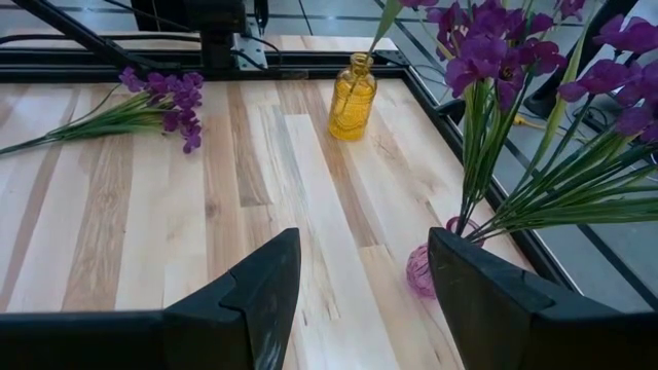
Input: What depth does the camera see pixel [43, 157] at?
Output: I'd say 43.3 cm.
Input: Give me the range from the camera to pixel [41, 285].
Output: I'd estimate 32.8 cm.
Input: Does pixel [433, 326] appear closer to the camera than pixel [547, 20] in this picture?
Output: nope
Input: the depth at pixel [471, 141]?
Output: About 25.8 cm from the camera.
